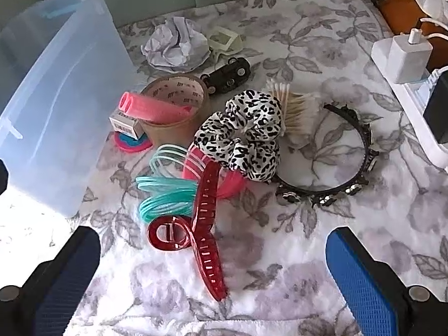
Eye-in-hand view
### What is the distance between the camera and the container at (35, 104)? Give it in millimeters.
Roughly 268 mm

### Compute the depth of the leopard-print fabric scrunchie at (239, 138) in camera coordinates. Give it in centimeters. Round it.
Roughly 28 cm

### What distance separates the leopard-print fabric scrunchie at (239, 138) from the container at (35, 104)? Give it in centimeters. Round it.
Roughly 20 cm

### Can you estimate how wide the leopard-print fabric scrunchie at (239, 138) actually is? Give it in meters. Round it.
Roughly 0.07 m

